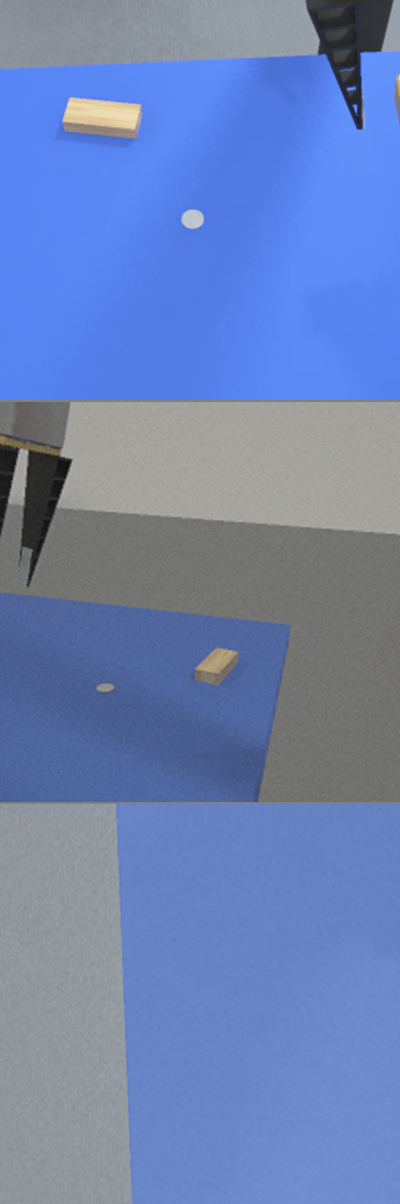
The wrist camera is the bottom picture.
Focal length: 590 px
Input: How far off is the spot at (314, 886) from whoever took this picture (cm)? Number only.
Output: 26.9
Input: Would you say the spot at (212, 1159) or the spot at (15, 842) is farther from the camera?
Output: spot at (15, 842)
Input: What distance separates the spot at (231, 1022) from the camera (cm)? Number only.
Output: 29.6
